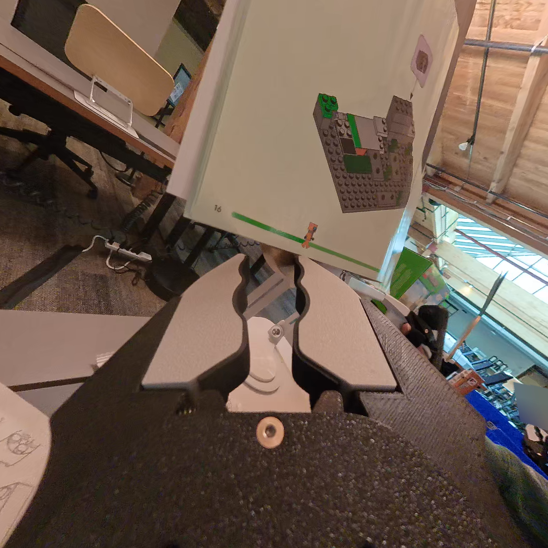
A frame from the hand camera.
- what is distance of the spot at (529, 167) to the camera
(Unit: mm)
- Roughly 3364 millimeters
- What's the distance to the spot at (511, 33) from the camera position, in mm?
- Roughly 2222 millimeters
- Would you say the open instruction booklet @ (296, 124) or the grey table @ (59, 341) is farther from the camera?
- The grey table
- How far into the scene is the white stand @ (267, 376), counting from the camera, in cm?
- Roughly 28.6 centimeters
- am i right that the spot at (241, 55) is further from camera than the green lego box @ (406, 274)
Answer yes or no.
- No
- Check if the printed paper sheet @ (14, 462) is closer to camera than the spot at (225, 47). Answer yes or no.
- No
